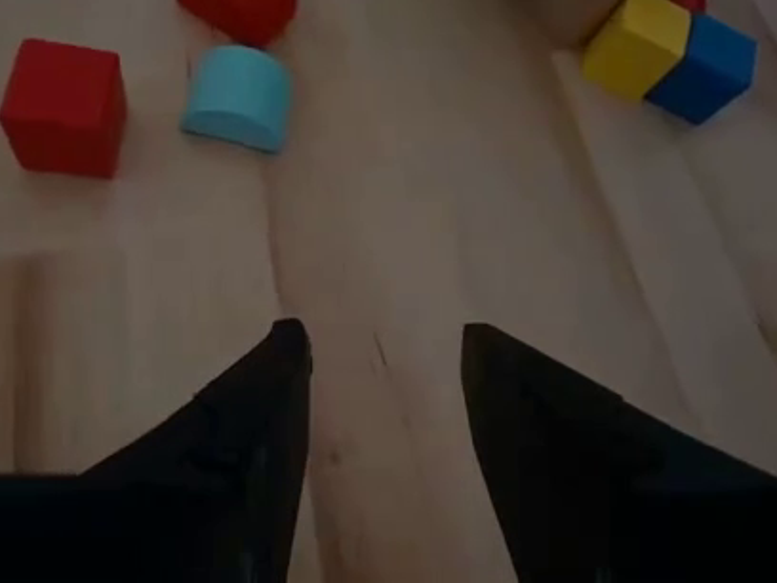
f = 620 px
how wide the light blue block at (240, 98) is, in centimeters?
It's about 3.4 cm across.
